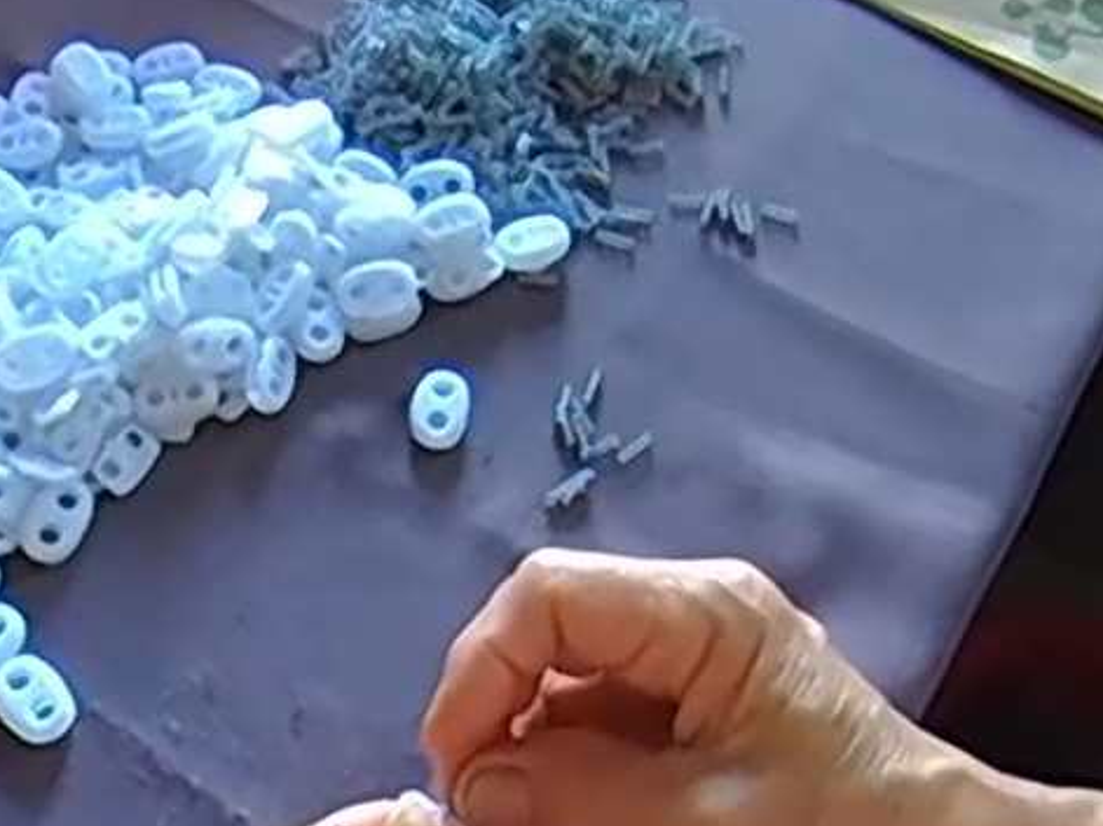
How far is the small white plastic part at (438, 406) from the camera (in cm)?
42.2
